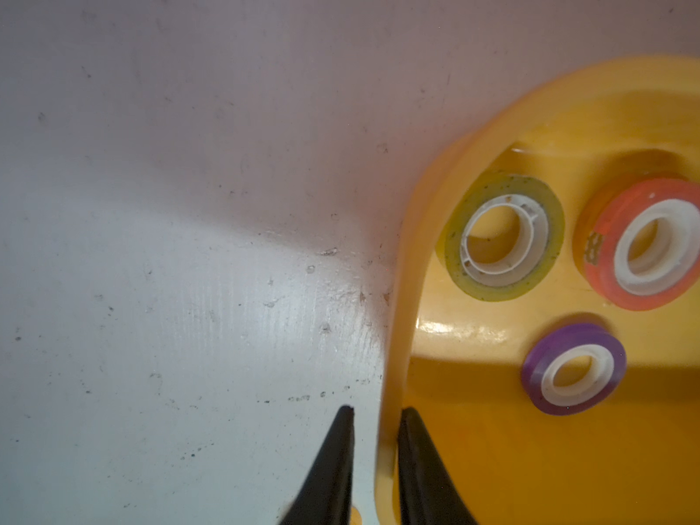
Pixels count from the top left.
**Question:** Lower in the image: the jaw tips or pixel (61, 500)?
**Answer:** pixel (61, 500)

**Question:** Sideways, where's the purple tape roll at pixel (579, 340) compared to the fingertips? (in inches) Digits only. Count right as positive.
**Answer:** 4.2

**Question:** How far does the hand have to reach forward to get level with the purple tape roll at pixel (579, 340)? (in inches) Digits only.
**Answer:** 2.2

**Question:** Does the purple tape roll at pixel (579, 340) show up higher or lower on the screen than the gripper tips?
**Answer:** higher

